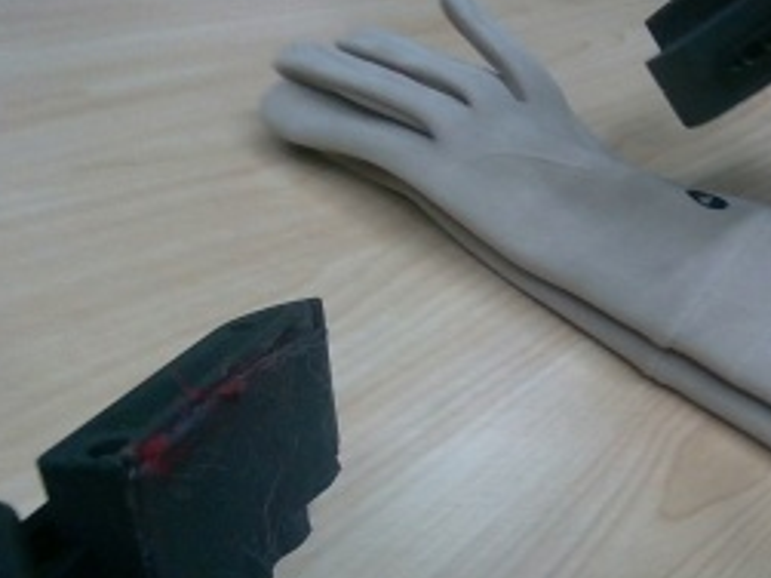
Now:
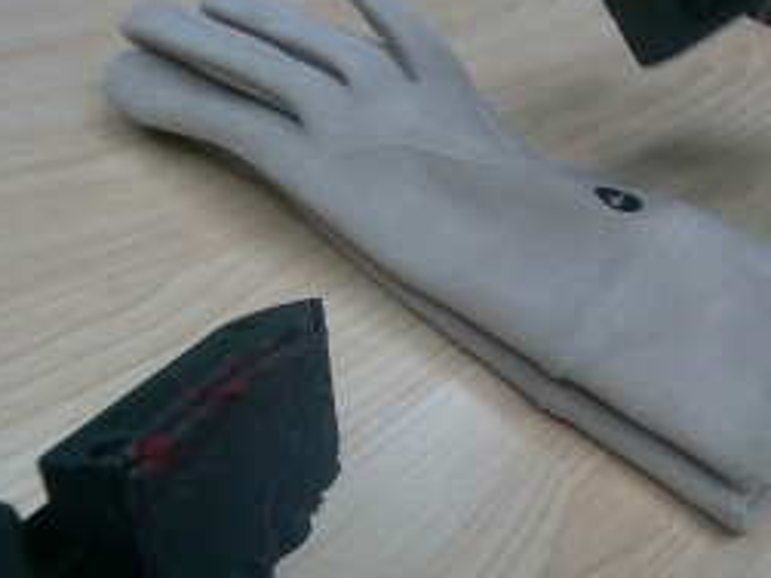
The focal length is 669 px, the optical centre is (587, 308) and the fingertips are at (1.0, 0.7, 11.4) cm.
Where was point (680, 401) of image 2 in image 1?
out of view
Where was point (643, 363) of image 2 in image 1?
[738, 334]
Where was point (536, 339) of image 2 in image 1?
[643, 314]
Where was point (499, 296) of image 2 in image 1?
[609, 279]
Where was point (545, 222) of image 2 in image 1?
[645, 218]
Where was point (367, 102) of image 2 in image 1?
[486, 119]
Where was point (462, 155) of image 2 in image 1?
[570, 161]
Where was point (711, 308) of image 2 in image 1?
out of view
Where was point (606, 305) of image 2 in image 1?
[703, 286]
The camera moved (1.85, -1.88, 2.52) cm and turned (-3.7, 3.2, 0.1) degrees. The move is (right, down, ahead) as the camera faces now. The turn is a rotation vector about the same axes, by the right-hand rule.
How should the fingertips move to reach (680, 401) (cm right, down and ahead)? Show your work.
Match in image 1: out of view, so can't triangulate
Estimated depth ~ 16.6 cm
Right of the camera = (x - centre x) * depth / focal length = (680 - 587) * 16.6 / 669 = 2.3 cm
Down from the camera = (y - centre y) * depth / focal length = (401 - 308) * 16.6 / 669 = 2.3 cm
Offset = (right, down, depth) - fingertips = (2.3, 2.3, 16.6) - (1.0, 0.7, 11.4) = (1.3, 1.6, 5.2) cm
Between the fingers? no
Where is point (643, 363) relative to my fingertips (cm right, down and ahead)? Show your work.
Match in image 1: (738, 334)
Lens distortion: small
Without the rotation = (738, 334) rotated by (3.7, -3.2, -0.1) degrees = (699, 290)
Disparity in y = 290 - 363 = -73 px
Pixels from centre = 290 - 308 = -18 px
Depth = (focal length * move down - pixels from centre * move ahead) / disparity = (669 * (-1.88) - (-18) * 2.52) / (-73) = (-1257.72 - (-45.36)) / (-73) = -1212.36 / (-73) = 16.6 cm
Right of the camera = (x - centre x) * depth / focal length = (643 - 587) * 16.6 / 669 = 1.4 cm
Down from the camera = (y - centre y) * depth / focal length = (363 - 308) * 16.6 / 669 = 1.4 cm
Offset = (right, down, depth) - fingertips = (1.4, 1.4, 16.6) - (1.0, 0.7, 11.4) = (0.4, 0.7, 5.2) cm
Between the fingers? no
